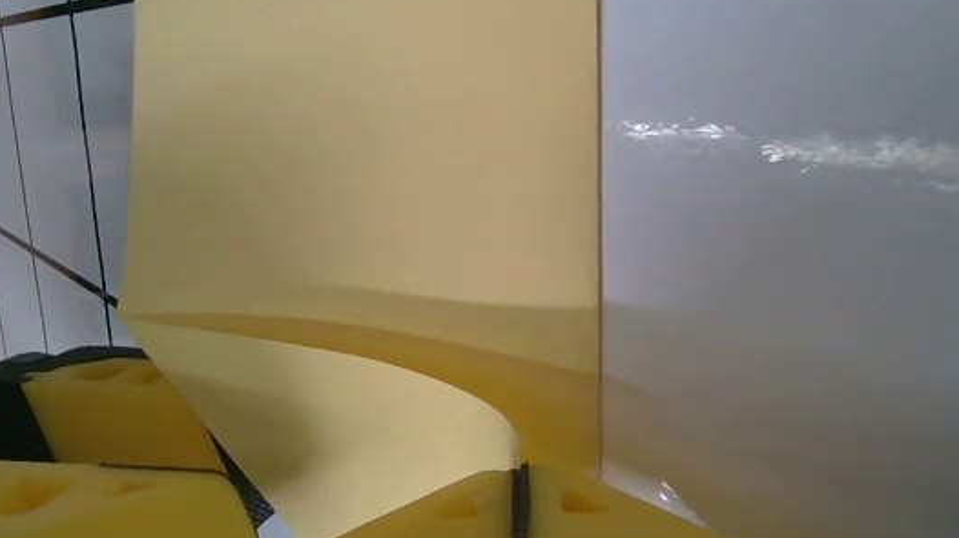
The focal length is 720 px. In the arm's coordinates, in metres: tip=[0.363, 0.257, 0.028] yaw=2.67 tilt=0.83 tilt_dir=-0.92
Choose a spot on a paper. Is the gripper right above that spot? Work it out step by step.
Paper: at (361, 73)
Spot straight below the gripper: (597, 471)
Offset right in the picture ≈ -0.042 m
Offset up in the picture ≈ 0.060 m
Picture right, in the arm's axes = (cos(yaw), sin(yaw)) = (cos(2.67), sin(2.67)) = (-0.891, 0.454)
Picture up, in the arm's axes = (-sin(yaw), cos(yaw)) = (-0.454, -0.891)
Move = offset right · picture right + offset up · picture up = -0.042 · (-0.891, 0.454) + 0.060 · (-0.454, -0.891) = (0.010, -0.073) m
Goal = tip + move = (0.363, 0.257) + (0.010, -0.073) = (0.373, 0.184) m
Length of the move = √(0.010² + (-0.073)²) = 0.074 m
Lined up (within 0.02 m)? 0.074 ≥ 0.02, so no
